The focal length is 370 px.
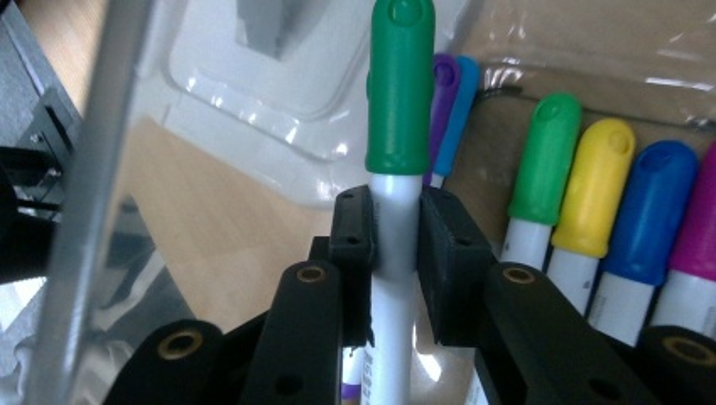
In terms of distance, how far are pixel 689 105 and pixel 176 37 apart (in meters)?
0.24

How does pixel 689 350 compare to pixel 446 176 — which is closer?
pixel 689 350

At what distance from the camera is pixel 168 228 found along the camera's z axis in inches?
8.53

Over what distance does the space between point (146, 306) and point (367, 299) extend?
199mm

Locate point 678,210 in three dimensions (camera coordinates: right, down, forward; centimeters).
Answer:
(10.4, 0.3, 11.8)

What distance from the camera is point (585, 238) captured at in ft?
0.41

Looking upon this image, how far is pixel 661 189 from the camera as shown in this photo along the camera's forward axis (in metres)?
0.12

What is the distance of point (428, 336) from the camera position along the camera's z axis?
0.16 meters

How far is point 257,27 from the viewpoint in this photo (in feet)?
0.58

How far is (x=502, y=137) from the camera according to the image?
0.15 meters

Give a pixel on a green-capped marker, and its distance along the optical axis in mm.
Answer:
[399,93], 92 mm

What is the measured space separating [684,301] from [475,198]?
76 millimetres

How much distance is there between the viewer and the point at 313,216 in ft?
0.60

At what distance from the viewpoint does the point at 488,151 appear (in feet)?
0.51

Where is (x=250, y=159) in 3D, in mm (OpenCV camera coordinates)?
(-56, -22, 192)

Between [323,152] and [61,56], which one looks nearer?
[323,152]

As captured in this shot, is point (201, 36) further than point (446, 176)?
Yes

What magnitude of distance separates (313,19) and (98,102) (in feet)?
0.53
